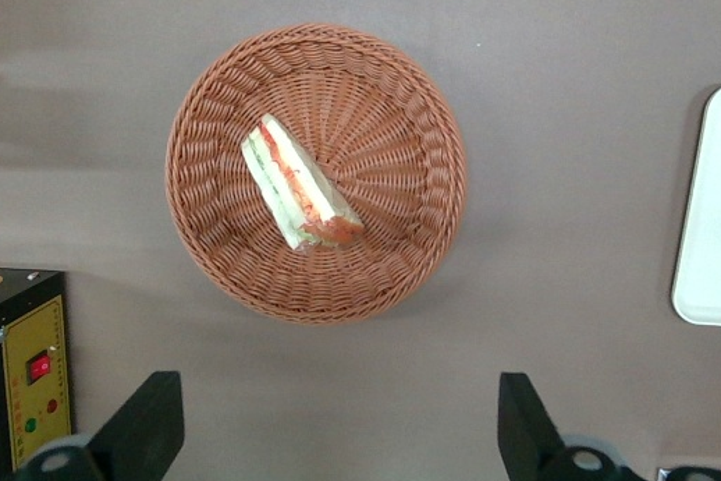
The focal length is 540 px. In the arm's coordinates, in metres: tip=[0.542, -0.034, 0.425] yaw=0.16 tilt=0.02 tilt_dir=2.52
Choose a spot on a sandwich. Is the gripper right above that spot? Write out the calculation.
Sandwich: at (312, 214)
Going straight down, the gripper lands at: (376, 198)
Gap right in the image ≈ -0.052 m
Gap up in the image ≈ 0.001 m
Image right, in the arm's axes = (cos(yaw), sin(yaw)) = (cos(0.16), sin(0.16)) = (0.987, 0.159)
Image up, in the arm's axes = (-sin(yaw), cos(yaw)) = (-0.159, 0.987)
Move = gap right · image right + gap up · image up = -0.052 · (0.987, 0.159) + 0.001 · (-0.159, 0.987) = (-0.051, -0.007) m
Target = tip + move = (0.542, -0.034) + (-0.051, -0.007) = (0.491, -0.041) m
Distance to move = √((-0.051)² + (-0.007)²) = 0.051 m
Lined up (within 0.02 m)? 0.051 ≥ 0.02, so no
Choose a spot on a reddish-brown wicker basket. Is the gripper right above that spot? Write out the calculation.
Reddish-brown wicker basket: at (376, 124)
Going straight down, the gripper lands at: (376, 198)
Gap right in the image ≈ 0.000 m
Gap up in the image ≈ 0.077 m
Image right, in the arm's axes = (cos(yaw), sin(yaw)) = (cos(0.16), sin(0.16)) = (0.987, 0.159)
Image up, in the arm's axes = (-sin(yaw), cos(yaw)) = (-0.159, 0.987)
Move = gap right · image right + gap up · image up = 0.000 · (0.987, 0.159) + 0.077 · (-0.159, 0.987) = (-0.012, 0.076) m
Target = tip + move = (0.542, -0.034) + (-0.012, 0.076) = (0.530, 0.042) m
Distance to move = √((-0.012)² + 0.076²) = 0.077 m
Lined up (within 0.02 m)? 0.077 ≥ 0.02, so no
